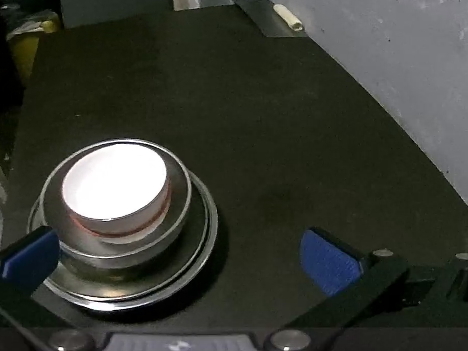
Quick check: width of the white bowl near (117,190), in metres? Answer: Approximately 0.084 m
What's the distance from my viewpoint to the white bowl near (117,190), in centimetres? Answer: Approximately 29.2 cm
